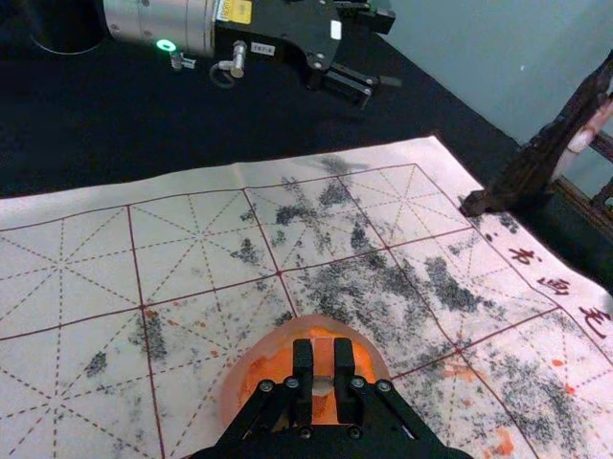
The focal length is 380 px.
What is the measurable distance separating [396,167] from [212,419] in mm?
302

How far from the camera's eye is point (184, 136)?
0.394 metres

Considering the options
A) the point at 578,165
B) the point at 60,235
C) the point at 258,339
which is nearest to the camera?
the point at 258,339

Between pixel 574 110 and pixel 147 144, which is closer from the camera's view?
pixel 574 110

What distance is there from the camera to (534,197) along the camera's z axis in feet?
1.212

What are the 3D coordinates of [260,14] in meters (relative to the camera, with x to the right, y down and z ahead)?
(-0.034, -0.165, 0.287)

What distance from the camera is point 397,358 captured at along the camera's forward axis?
0.255m

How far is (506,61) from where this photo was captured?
47.3 centimetres

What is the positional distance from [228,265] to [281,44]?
17.4 cm

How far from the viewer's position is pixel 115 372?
224 millimetres

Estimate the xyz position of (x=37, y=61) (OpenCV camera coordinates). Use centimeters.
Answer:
(-32.9, -20.8, 46.2)

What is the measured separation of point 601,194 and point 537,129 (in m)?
0.189

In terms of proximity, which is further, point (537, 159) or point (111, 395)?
point (537, 159)

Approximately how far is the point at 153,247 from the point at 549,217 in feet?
1.232

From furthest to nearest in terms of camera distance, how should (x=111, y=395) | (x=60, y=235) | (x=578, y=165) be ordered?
1. (x=578, y=165)
2. (x=60, y=235)
3. (x=111, y=395)

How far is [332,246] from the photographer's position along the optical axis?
1.042 feet

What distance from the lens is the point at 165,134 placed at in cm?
39.2

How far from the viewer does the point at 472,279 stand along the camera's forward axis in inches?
12.25

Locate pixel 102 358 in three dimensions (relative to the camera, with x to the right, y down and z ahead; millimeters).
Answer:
(-123, 79, 229)

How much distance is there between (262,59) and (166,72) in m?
0.242

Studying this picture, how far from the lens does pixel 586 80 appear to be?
288 mm

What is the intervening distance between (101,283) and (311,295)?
150 millimetres

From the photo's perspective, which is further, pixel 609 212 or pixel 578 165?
pixel 578 165
